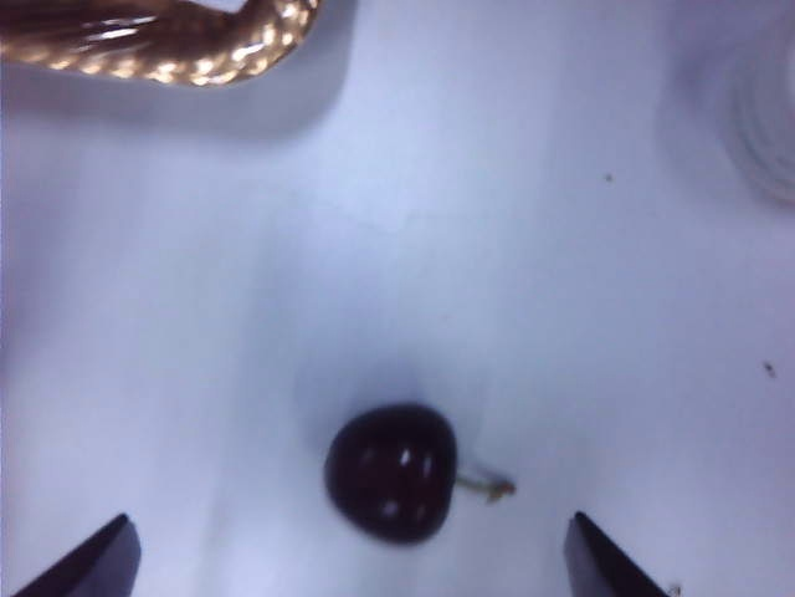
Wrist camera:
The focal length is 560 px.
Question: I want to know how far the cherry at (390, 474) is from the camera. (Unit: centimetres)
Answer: 11.4 cm

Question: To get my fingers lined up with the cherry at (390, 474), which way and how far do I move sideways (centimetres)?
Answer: Right by 0.6 cm

